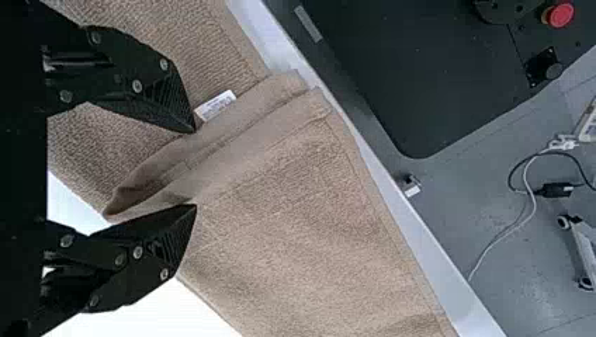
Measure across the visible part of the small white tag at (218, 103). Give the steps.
True size: about 2.6 cm
Opposite edges: (199, 116), (232, 94)
Apparent size = sqrt((232 - 199)^2 + (116 - 94)^2) = 40 px
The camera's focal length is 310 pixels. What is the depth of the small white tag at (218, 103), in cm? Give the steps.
Distance from the camera = focal length * true size / apparent size = 310 * 2.6 / 40 = 20.1 cm
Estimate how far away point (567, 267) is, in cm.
135.0
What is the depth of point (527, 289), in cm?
140.8
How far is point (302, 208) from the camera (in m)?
0.220
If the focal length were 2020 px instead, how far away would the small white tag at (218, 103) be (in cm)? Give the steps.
Distance from the camera = focal length * true size / apparent size = 2020 * 2.6 / 40 = 131.3 cm
